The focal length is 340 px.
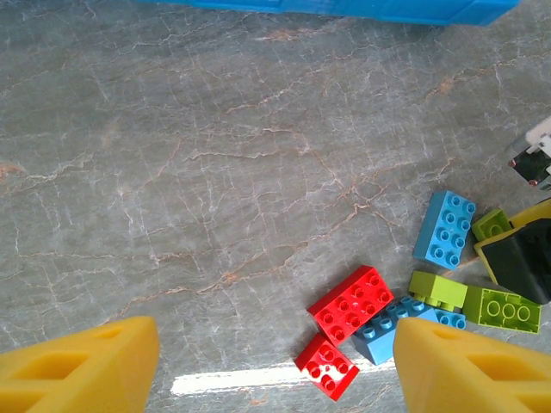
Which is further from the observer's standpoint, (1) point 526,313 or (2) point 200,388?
(1) point 526,313

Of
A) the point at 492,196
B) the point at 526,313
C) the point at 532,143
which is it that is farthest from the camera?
the point at 492,196

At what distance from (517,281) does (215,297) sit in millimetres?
237

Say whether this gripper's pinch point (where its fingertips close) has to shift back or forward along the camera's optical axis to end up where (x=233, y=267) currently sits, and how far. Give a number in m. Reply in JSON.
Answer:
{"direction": "forward", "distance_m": 0.178}

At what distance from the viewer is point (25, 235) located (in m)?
0.243

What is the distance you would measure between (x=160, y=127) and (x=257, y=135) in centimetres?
7.8

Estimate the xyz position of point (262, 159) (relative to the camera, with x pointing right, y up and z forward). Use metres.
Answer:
(-0.008, 0.040, 0.282)

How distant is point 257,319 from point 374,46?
263 millimetres

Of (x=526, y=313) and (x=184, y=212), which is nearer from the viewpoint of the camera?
(x=184, y=212)

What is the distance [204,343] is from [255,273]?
0.067 m

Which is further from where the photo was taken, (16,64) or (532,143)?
(16,64)

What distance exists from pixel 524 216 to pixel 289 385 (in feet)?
0.811

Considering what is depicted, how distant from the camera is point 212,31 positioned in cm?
28.0

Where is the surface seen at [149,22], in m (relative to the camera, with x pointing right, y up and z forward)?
(-0.098, 0.149, 0.270)

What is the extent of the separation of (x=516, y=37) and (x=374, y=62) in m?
0.166

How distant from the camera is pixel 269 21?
0.291m

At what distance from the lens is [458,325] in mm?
290

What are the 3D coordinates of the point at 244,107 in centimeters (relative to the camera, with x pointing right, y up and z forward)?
(-2.3, 8.3, 28.1)

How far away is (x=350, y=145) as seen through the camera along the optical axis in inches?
11.77

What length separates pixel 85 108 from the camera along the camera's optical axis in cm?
25.6

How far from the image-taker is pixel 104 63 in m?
0.261

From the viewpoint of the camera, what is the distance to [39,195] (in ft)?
0.808

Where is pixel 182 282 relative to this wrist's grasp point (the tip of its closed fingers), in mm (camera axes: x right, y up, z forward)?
(-70, -24, 169)

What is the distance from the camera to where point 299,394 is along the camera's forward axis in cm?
27.6

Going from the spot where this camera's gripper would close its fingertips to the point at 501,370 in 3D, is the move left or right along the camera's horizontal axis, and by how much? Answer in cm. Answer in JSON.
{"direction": "right", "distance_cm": 4.8}

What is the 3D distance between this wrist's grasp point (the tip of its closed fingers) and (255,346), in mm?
194

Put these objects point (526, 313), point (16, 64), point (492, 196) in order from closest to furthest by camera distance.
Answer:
1. point (16, 64)
2. point (526, 313)
3. point (492, 196)
